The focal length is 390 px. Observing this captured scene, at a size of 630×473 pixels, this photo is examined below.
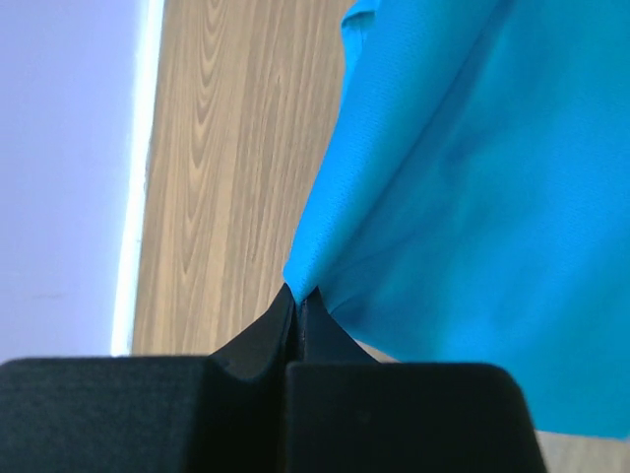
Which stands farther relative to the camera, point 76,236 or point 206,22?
point 76,236

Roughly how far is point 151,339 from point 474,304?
1.011 ft

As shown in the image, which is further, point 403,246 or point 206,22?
point 206,22

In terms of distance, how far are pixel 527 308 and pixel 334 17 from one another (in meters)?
0.211

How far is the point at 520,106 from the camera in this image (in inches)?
5.79

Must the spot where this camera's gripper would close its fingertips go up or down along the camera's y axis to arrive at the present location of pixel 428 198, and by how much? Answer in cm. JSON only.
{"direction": "up", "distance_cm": 3.6}

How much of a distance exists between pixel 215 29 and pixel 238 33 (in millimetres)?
27

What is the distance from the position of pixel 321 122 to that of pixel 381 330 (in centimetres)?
15.1

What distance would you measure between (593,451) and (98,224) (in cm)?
40.1

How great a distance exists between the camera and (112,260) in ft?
1.242

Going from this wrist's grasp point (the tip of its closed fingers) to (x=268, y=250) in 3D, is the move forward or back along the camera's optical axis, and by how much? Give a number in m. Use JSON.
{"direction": "forward", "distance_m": 0.136}

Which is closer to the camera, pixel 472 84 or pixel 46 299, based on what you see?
pixel 472 84

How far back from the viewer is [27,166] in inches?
11.90

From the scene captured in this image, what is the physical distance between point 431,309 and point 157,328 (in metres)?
0.280

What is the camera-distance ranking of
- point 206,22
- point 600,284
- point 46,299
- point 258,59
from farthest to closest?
1. point 46,299
2. point 206,22
3. point 258,59
4. point 600,284

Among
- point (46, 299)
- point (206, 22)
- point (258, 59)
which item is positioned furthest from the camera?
point (46, 299)

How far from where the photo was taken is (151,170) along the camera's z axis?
35.3 cm

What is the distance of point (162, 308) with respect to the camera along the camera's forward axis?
35.1cm

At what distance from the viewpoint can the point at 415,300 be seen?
0.542ft

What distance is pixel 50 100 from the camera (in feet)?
1.002

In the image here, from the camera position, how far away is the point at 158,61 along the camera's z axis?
1.118ft

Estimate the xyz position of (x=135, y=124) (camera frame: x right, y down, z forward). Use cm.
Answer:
(-17.2, -11.0, 36.0)

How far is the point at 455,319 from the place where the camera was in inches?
6.43

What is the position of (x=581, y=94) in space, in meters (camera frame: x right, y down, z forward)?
(0.097, -0.054, 0.140)

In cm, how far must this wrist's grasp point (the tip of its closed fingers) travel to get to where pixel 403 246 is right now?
4.7

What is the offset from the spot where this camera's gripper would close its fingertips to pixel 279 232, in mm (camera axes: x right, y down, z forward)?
(-22, -25, 131)

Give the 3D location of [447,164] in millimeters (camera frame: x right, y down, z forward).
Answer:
(53, -31, 156)
